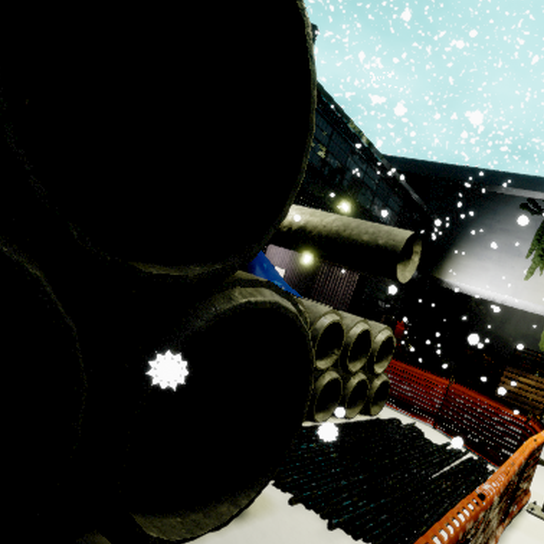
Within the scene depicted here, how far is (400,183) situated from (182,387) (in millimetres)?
16857

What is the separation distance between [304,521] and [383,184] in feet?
54.7

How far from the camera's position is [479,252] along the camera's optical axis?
908 inches

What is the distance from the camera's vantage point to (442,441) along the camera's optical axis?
8708 mm

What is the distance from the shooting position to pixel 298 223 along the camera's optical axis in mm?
10690

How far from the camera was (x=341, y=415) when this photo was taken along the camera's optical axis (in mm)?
5246

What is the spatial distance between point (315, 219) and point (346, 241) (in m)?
1.01

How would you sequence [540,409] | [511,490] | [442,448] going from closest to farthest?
[511,490]
[442,448]
[540,409]

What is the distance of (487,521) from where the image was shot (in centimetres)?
295

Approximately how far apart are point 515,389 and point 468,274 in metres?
7.21

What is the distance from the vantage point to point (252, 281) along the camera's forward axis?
3.20m

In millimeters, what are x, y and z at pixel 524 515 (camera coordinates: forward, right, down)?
(5634, 3533, 3389)

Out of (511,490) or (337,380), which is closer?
(511,490)

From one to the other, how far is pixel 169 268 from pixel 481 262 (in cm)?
2320

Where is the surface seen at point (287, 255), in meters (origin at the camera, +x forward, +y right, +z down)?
(18.34, 0.71, -0.56)

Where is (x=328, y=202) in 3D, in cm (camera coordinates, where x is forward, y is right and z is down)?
(1610, 205, -230)

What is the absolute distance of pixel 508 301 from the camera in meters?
23.5

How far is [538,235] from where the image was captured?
21.5 meters

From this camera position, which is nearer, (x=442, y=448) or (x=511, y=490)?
(x=511, y=490)

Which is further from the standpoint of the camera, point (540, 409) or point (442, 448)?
point (540, 409)

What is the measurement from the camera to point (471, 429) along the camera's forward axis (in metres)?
8.60

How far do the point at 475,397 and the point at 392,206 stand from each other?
12.4 metres

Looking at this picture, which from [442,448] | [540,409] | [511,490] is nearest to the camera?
[511,490]
